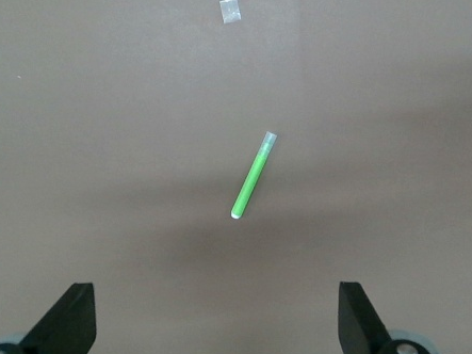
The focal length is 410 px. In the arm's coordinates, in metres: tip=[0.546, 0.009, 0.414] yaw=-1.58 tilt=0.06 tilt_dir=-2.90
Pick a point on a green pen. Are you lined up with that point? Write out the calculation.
Green pen: at (258, 164)
Going straight down, the gripper lands at: (232, 136)
Error right in the image ≈ 0.035 m
Error up in the image ≈ -0.040 m
Image right, in the arm's axes = (cos(yaw), sin(yaw)) = (cos(-1.58), sin(-1.58)) = (-0.009, -1.000)
Image up, in the arm's axes = (-sin(yaw), cos(yaw)) = (1.000, -0.009)
Move = error right × image right + error up × image up = 0.035 × (-0.009, -1.000) + (-0.040) × (1.000, -0.009) = (-0.040, -0.035) m
Target = tip + move = (0.546, 0.009) + (-0.040, -0.035) = (0.506, -0.026) m
Distance to move = √((-0.040)² + (-0.035)²) = 0.053 m
Lined up (within 0.02 m)? 0.053 ≥ 0.02, so no
